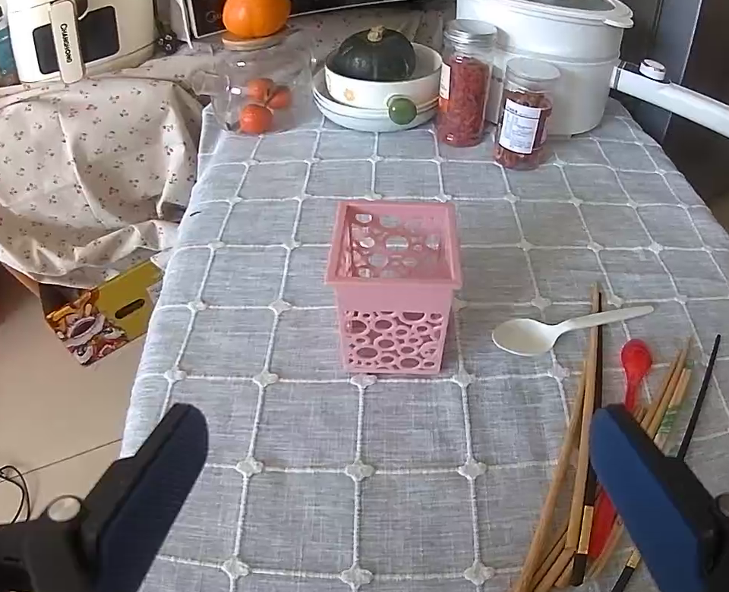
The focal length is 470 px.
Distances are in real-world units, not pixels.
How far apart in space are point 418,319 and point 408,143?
1.029ft

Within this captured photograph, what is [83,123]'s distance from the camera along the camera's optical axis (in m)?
0.520

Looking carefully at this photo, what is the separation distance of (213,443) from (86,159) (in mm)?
479

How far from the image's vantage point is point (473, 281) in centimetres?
38.4

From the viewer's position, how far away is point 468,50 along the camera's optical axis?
17.14 inches

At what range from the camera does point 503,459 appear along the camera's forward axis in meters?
0.279

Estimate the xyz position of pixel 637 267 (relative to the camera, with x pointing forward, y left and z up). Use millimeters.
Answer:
(386, -256, 25)

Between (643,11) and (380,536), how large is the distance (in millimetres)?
757

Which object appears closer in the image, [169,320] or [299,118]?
[169,320]

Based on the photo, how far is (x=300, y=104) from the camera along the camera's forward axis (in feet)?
1.950

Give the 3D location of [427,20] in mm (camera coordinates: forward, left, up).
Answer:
(675, -98, 458)

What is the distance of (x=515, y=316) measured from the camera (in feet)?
1.173

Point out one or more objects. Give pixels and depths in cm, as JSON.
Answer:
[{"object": "grey checked tablecloth", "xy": [340, 484], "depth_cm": 27.5}, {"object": "white spoon", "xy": [558, 330], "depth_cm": 33.2}, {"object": "long handle", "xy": [695, 108], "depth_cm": 42.5}, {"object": "red spoon", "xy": [632, 367], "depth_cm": 30.6}, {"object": "pink perforated holder", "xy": [394, 287], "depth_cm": 25.8}, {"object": "squash", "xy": [374, 57], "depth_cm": 50.0}]

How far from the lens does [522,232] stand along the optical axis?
1.385ft

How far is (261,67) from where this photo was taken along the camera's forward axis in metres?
0.514

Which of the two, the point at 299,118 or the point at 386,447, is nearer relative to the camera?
the point at 386,447

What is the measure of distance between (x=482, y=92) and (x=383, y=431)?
381mm

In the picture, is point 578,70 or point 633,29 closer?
point 578,70
